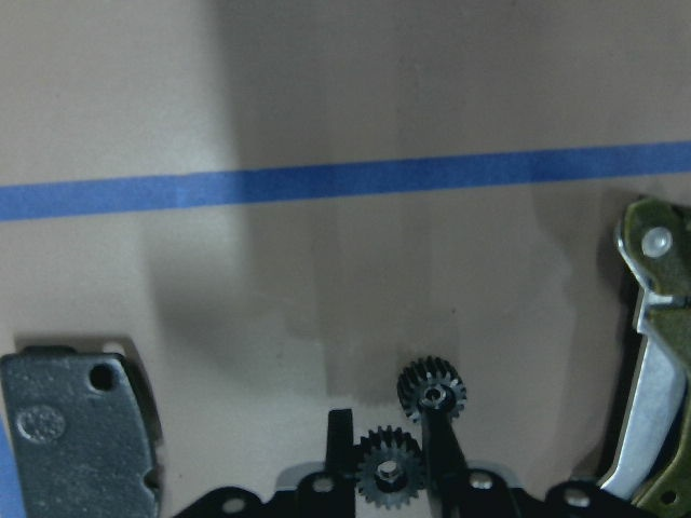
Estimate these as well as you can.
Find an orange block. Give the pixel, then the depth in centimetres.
I don't see any orange block in this image.
How far from the camera would you say the spot at (257, 214) is?
15.0 cm
What's the distance to the spot at (365, 192) from the camera position?
15.2 cm
